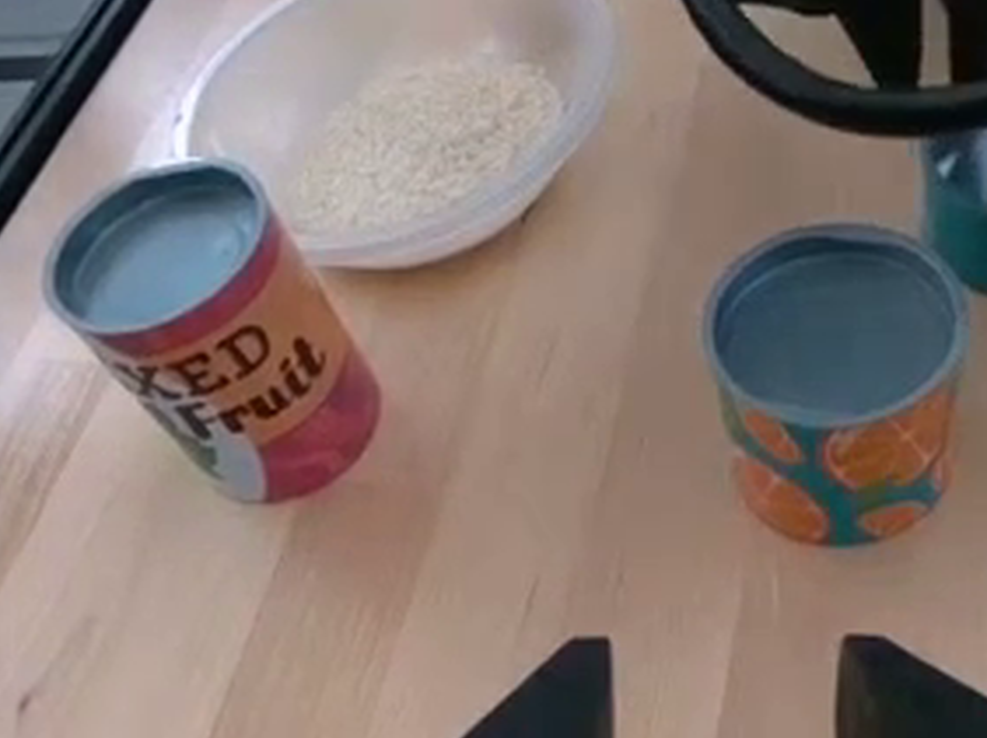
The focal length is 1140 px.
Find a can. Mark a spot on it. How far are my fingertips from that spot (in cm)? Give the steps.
Where the fingertips would meet: at (741, 694), depth ≈ 10.9 cm
Can: at (187, 292), depth ≈ 30.1 cm
Forward = object depth - fingertip depth = 30.1 - 10.9 = 19.2 cm
Right of the fingertips ≈ -12.9 cm
Down from the fingertips ≈ -7.4 cm
Distance = sqrt(forward^2 + right^2 + down^2) = sqrt(19.2^2 + (-12.9)^2 + (-7.4)^2) = 24.3 cm
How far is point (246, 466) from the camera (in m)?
0.339
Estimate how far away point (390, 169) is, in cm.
41.0
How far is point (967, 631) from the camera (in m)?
0.289
